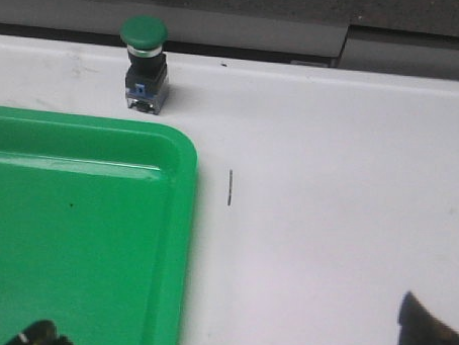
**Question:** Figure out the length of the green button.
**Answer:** about 0.078 meters

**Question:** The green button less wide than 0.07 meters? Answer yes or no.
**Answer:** yes

